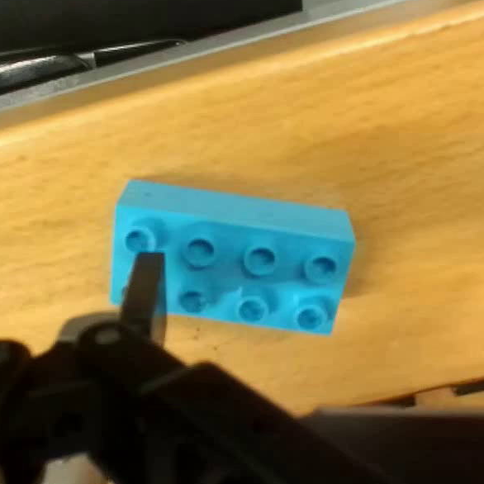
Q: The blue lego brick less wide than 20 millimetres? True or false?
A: False.
